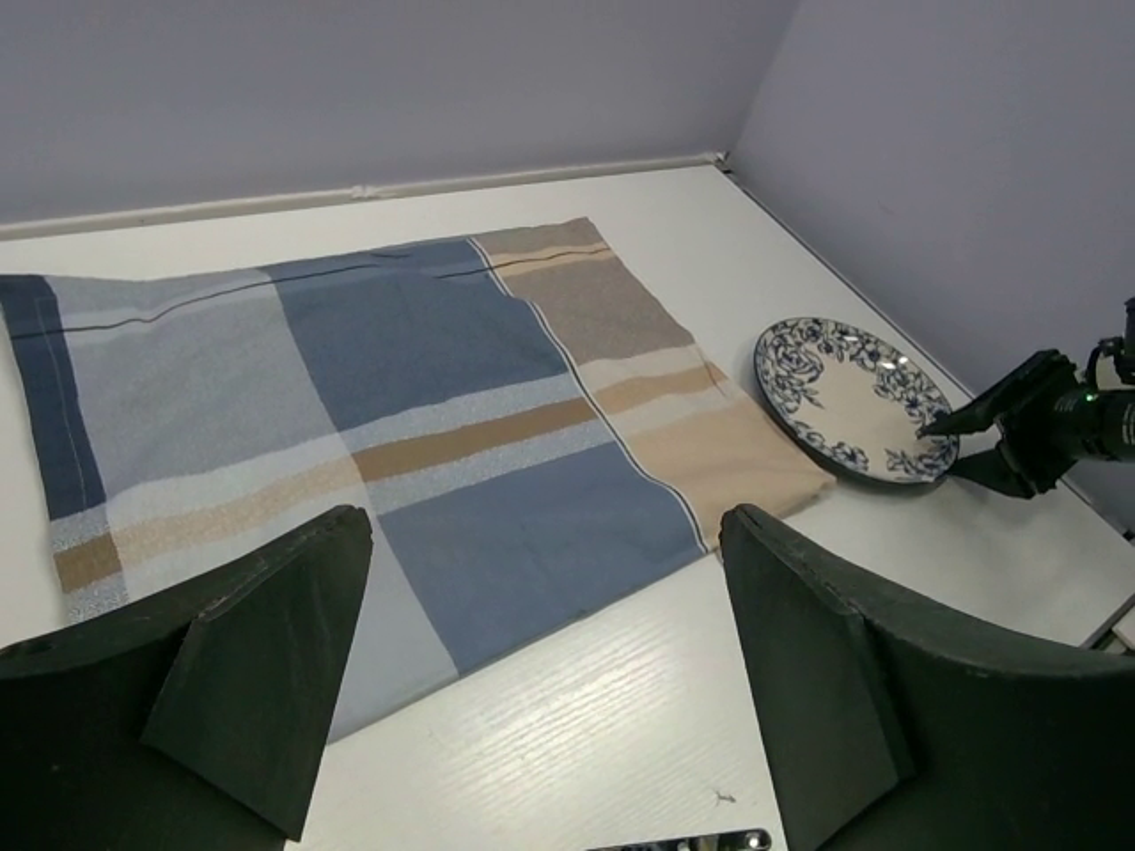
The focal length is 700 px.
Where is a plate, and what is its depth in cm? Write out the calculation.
Location: (852, 394)
Edge pixels: (758, 341), (954, 459)
Size in the image = √((954 - 758)² + (459 - 341)²) = 229 px
Real size ≈ 21.5 cm
Depth = focal length · real size / size in the image = 700 · 21.5 / 229 = 65.7 cm
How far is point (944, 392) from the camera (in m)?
0.752
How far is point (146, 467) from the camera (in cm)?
45.1
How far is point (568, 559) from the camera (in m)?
0.489
